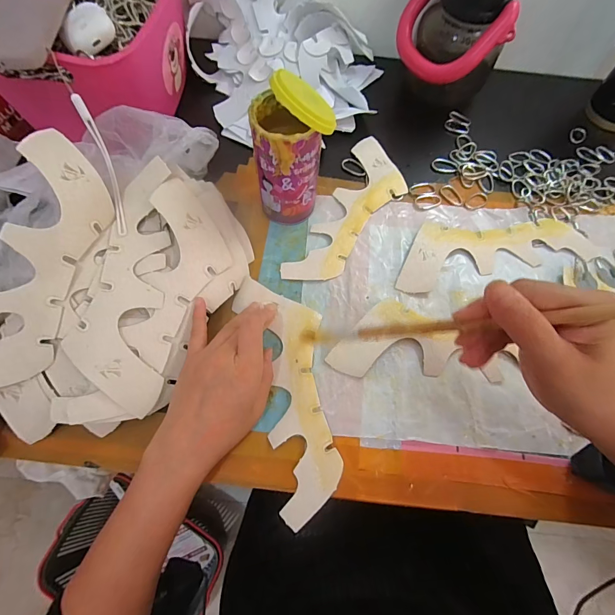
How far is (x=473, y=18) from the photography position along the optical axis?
39.9 centimetres

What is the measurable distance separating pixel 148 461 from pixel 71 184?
0.789 ft

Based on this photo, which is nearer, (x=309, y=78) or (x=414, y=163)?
(x=309, y=78)

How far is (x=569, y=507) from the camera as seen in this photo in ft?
0.99

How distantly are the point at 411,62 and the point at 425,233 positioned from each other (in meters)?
0.23

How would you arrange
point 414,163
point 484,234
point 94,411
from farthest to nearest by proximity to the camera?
point 414,163, point 484,234, point 94,411

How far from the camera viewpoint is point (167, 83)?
1.384 ft

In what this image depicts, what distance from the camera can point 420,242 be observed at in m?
0.39

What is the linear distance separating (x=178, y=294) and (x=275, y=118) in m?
0.19

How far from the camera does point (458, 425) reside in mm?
321

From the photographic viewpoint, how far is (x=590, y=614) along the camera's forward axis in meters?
0.90

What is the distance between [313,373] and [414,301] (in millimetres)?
133

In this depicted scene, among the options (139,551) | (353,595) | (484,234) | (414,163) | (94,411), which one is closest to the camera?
(139,551)

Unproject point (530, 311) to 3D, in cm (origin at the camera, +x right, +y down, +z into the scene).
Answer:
(12.9, 0.2, 20.1)

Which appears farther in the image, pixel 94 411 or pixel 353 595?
pixel 353 595

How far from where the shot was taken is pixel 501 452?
31.2 cm

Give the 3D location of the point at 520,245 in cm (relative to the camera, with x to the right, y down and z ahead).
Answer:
(24.4, -7.0, 39.9)

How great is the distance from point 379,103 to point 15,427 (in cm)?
61.4

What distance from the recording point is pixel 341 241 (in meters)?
0.39

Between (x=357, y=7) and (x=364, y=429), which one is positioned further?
(x=357, y=7)

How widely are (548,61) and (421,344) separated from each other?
488 mm

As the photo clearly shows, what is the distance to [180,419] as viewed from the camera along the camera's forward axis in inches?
10.88

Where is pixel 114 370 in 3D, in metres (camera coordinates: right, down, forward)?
(-0.163, 0.054, 0.292)
